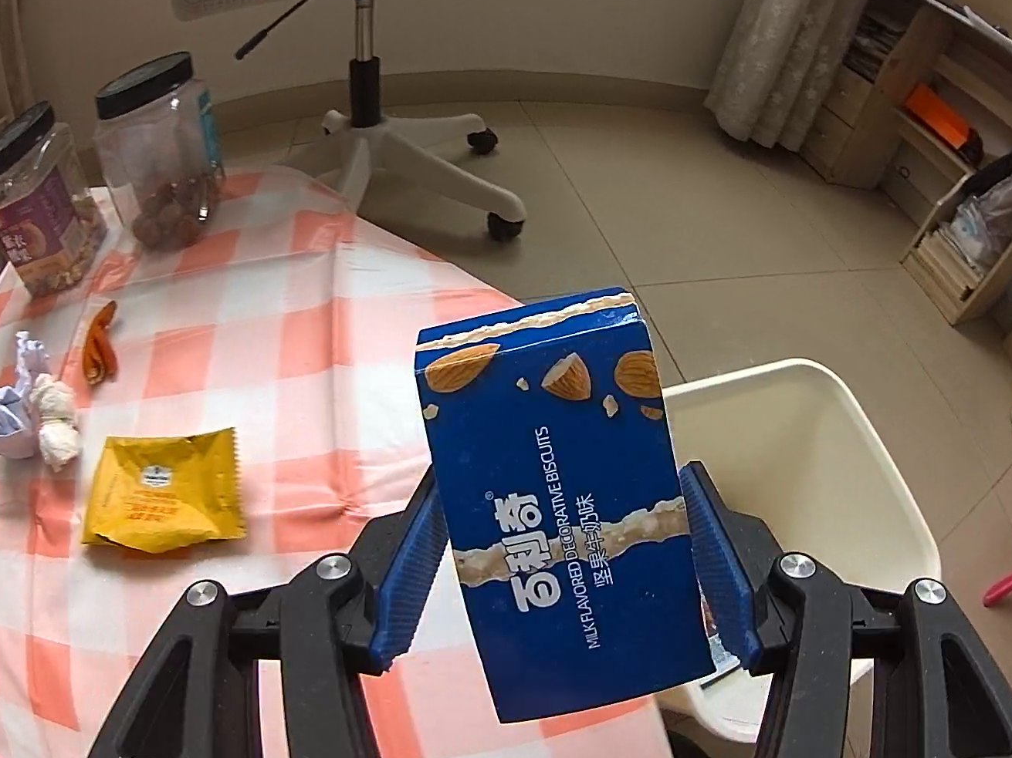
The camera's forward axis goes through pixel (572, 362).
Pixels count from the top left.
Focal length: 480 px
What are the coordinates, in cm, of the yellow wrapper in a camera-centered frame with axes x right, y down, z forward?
[-21.3, 6.9, 19.4]
